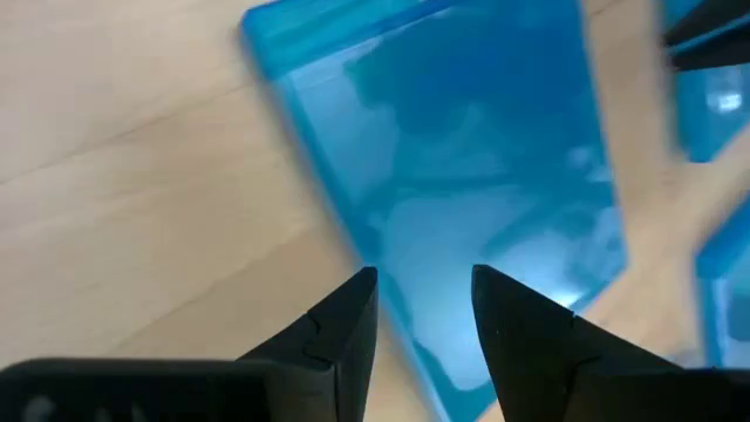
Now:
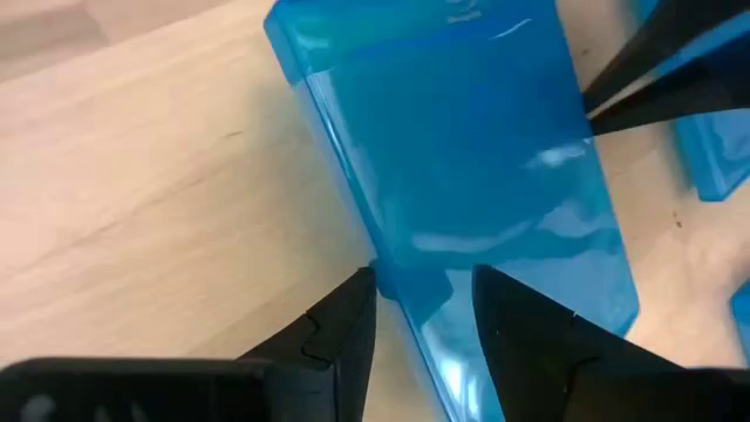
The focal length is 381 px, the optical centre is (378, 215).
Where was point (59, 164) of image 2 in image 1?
[111, 39]
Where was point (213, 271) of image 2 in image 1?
[275, 186]
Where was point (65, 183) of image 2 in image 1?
[118, 63]
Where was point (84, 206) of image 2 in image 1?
[140, 94]
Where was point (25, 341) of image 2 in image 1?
[72, 245]
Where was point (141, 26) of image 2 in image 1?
out of view
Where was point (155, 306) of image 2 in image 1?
[213, 219]
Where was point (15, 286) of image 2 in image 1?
[61, 180]
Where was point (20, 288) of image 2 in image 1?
[66, 183]
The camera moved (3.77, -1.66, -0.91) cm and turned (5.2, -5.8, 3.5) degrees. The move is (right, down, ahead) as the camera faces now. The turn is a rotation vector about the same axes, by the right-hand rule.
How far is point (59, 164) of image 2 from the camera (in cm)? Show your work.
Match in image 1: (111, 39)
Lens distortion: small
With the camera's turn undone = (111, 39) rotated by (-5.2, 5.8, -3.5) degrees = (164, 102)
Shift in x = 164 - 59 = 105 px
Pixels from centre = 164 - 378 = -214 px
Depth = (focal length * move right - pixels from centre * move ahead) / shift = (381 * 3.77 - (-214) * (-0.91)) / 105 = (1436.37 - 194.74) / 105 = 1241.63 / 105 = 11.8 cm
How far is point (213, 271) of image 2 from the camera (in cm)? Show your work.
Match in image 1: (275, 186)
Lens distortion: small
With the camera's turn undone = (275, 186) rotated by (-5.2, 5.8, -3.5) degrees = (315, 226)
Shift in x = 315 - 213 = 102 px
Pixels from centre = 315 - 378 = -63 px
Depth = (focal length * move right - pixels from centre * move ahead) / shift = (381 * 3.77 - (-63) * (-0.91)) / 102 = (1436.37 - 57.33) / 102 = 1379.04 / 102 = 13.5 cm
